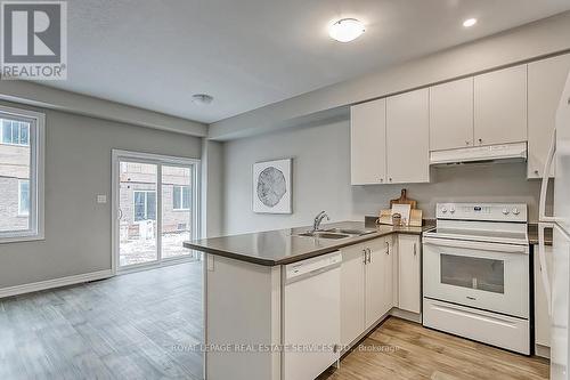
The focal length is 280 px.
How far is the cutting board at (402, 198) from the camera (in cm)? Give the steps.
Opposite edges: (389, 202), (417, 202)
Real span ≈ 32.6 cm
Apparent span = 417 - 389 = 28 px
Distance = focal length × real span / apparent span = 280 × 32.6 / 28 = 326.0 cm
